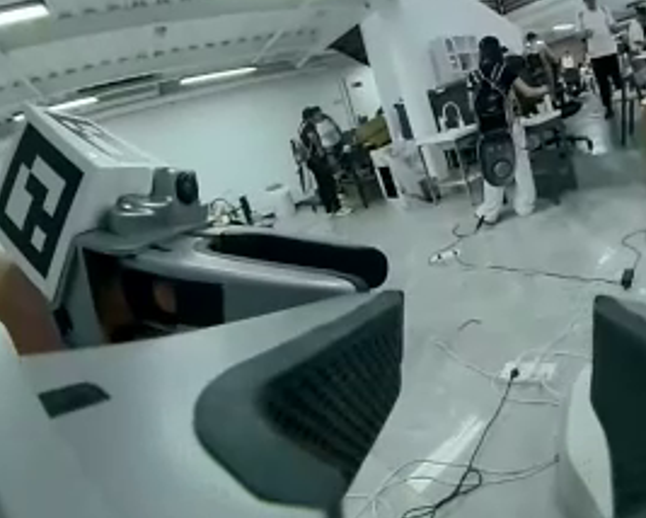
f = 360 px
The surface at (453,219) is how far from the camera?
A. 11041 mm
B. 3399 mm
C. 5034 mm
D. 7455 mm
B
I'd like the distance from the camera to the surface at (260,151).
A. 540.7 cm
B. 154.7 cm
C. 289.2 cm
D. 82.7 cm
A
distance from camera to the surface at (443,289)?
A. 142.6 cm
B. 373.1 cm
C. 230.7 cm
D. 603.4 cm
C
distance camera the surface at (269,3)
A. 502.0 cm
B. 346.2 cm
B
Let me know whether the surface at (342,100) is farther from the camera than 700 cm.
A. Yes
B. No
B
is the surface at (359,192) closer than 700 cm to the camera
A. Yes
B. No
A
